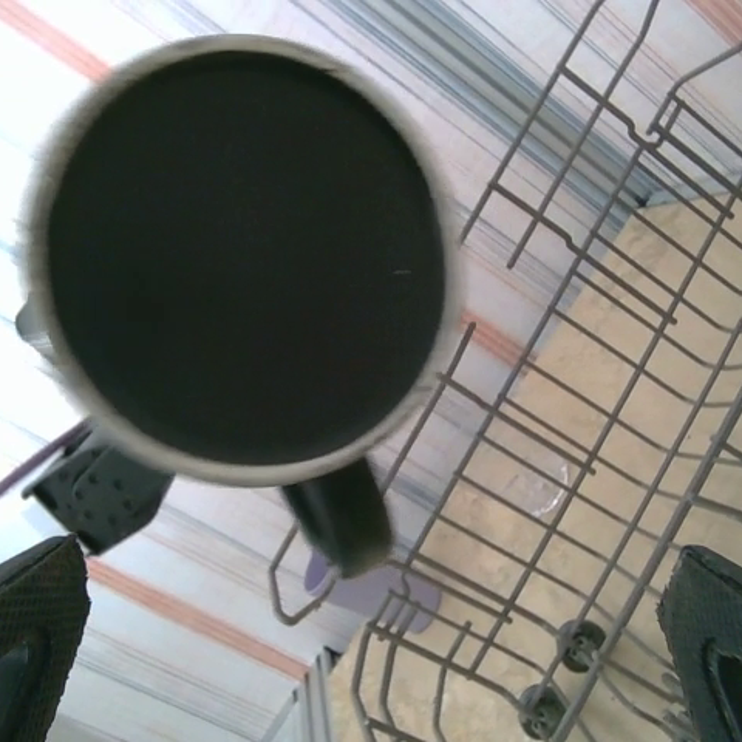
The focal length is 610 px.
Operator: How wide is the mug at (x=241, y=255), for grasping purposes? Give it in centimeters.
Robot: Roughly 7.7 centimeters
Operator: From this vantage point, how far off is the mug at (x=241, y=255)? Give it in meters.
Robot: Roughly 0.108 meters
